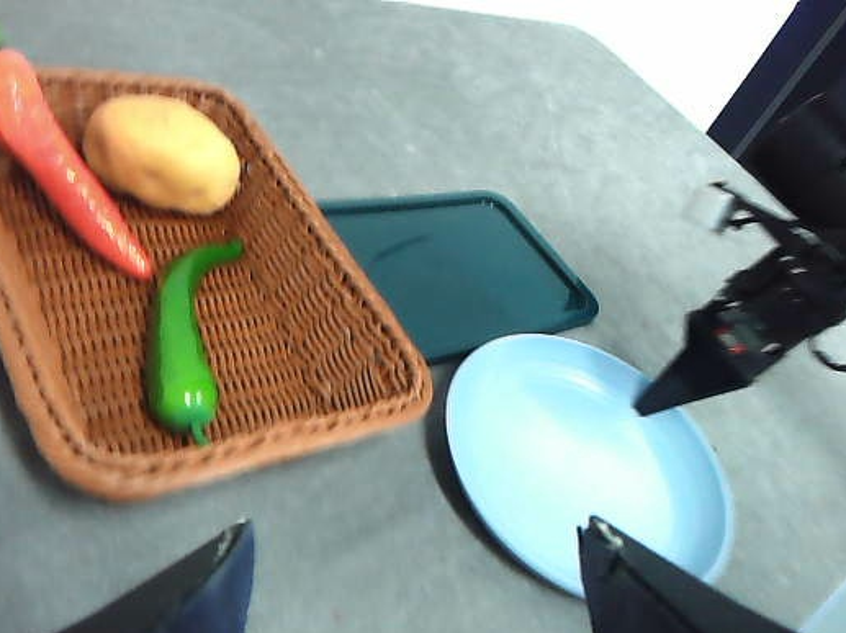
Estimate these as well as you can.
How much should the claw move across and up or down to aim at the potato? (Unit: cm)
15.1 to the left / 5.1 up

How far should the end effector advance along its axis to be level with the potato? (Unit: cm)
35.4

In the direction the gripper is pointing, how far off is the plate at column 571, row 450? (Unit: cm)
35.8

In the left-right direction, how far is the pepper from the fingers? (Unit: cm)
12.2 to the left

After going 40 cm forward, am I still short of the wicker basket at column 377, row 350?
no

Does the hand's line of travel pass the wicker basket at a distance of 2 cm or less?
no

how far the carrot from gripper fingers
(Unit: cm)
38.2

